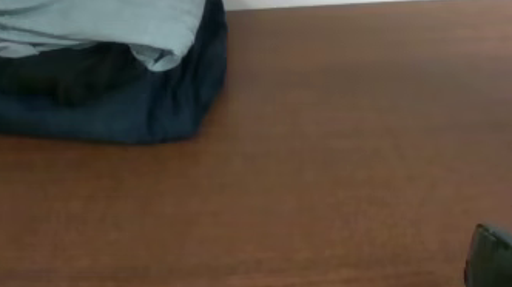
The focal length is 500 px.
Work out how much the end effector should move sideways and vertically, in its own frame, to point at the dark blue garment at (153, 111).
5.9 centimeters to the left, then 12.9 centimeters down
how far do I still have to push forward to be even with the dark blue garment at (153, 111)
27.5 centimeters
